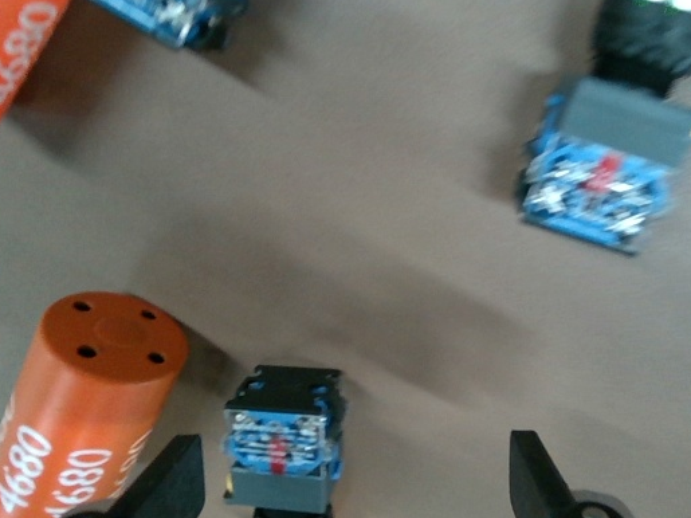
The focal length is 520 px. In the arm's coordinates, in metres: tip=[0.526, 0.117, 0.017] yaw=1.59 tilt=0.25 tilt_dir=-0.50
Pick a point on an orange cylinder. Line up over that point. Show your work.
Orange cylinder: pixel (106, 356)
Going straight down, the gripper lands at: (372, 395)
Offset right in the image ≈ -0.076 m
Offset up in the image ≈ 0.030 m
Image right, in the arm's axes = (cos(yaw), sin(yaw)) = (cos(1.59), sin(1.59)) = (-0.019, 1.000)
Image up, in the arm's axes = (-sin(yaw), cos(yaw)) = (-1.000, -0.019)
Move = offset right × image right + offset up × image up = -0.076 × (-0.019, 1.000) + 0.030 × (-1.000, -0.019) = (-0.029, -0.077) m
New position = tip + move = (0.526, 0.117) + (-0.029, -0.077) = (0.497, 0.040) m
Distance to move = √((-0.029)² + (-0.077)²) = 0.082 m
Lined up to begin with (within 0.02 m)? 0.082 ≥ 0.02, so no
